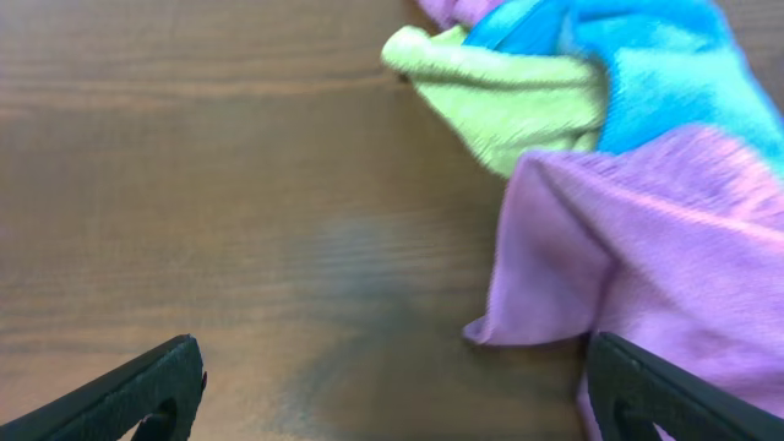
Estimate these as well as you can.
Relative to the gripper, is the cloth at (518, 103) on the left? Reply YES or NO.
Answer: NO
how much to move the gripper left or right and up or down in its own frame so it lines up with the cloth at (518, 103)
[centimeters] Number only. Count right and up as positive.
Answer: 7.5, 3.6
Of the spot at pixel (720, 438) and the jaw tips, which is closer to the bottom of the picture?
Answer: the spot at pixel (720, 438)
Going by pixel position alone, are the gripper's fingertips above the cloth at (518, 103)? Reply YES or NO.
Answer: NO
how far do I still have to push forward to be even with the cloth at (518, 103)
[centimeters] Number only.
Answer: 16.9
